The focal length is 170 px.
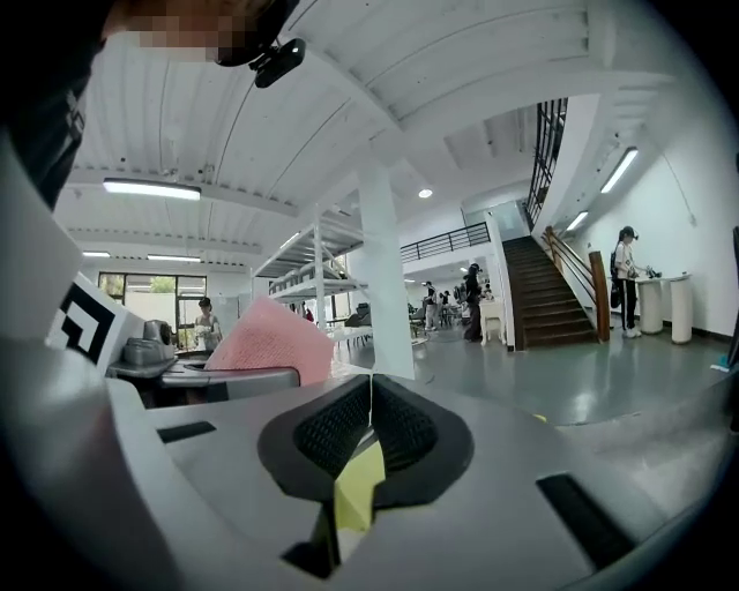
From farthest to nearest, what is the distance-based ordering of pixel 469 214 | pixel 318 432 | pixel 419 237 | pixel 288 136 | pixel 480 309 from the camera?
1. pixel 419 237
2. pixel 469 214
3. pixel 480 309
4. pixel 288 136
5. pixel 318 432

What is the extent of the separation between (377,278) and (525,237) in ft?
18.903

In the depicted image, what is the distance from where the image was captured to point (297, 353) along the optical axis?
141 mm

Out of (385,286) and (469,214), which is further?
(469,214)

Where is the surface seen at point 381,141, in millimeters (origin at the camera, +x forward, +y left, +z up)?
(1389, -104, 1449)

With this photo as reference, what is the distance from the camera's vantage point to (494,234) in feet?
8.270

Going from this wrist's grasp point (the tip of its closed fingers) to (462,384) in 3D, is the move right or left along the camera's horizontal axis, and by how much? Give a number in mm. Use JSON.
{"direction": "right", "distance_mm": 1010}

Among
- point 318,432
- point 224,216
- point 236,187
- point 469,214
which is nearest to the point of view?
point 318,432

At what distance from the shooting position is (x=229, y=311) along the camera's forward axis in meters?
4.180

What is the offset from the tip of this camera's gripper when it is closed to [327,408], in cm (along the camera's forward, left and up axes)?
(-4.0, 1.2, 0.2)

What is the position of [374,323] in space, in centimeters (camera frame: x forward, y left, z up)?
(138.9, -3.1, -26.4)

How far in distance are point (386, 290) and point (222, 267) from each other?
5.238m

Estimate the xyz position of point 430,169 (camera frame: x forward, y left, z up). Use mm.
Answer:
(4318, -1710, 3523)

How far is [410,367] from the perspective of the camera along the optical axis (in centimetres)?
138.7

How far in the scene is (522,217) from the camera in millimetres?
4237

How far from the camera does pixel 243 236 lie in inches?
121.84

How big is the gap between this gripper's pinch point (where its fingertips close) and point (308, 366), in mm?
63

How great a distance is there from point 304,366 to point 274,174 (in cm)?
241.3

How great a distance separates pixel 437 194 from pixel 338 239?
18.444 ft

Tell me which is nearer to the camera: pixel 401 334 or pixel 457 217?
pixel 401 334

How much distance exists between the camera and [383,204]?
1.456 meters

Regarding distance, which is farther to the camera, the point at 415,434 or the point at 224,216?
the point at 224,216

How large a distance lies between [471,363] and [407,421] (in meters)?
2.690

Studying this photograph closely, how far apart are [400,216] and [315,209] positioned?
19.911 ft

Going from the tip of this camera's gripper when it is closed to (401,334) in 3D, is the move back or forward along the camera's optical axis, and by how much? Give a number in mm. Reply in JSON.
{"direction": "forward", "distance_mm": 1250}

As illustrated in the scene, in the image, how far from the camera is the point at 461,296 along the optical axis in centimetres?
338.1

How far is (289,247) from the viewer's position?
150.1cm
